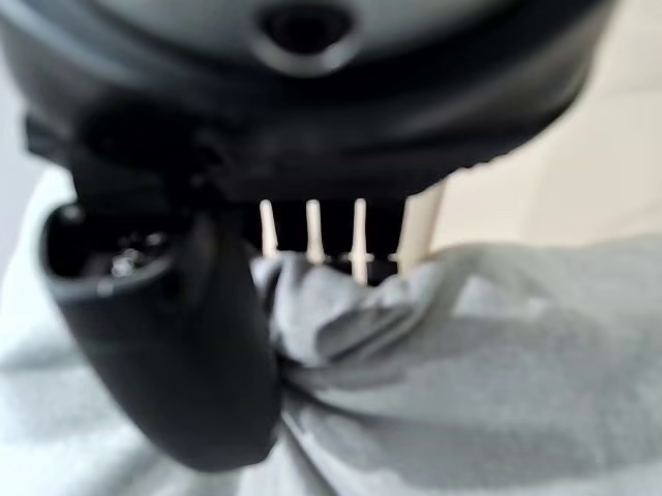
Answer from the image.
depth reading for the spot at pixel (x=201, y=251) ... 2.5in
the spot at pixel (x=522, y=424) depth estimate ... 4.6in
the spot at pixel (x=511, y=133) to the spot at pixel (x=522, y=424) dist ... 4.2in
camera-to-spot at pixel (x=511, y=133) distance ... 2.6in
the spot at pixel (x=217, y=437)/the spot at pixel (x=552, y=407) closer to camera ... the spot at pixel (x=217, y=437)
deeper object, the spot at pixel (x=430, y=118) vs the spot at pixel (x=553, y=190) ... the spot at pixel (x=553, y=190)
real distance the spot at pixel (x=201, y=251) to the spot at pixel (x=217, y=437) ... 2.0in
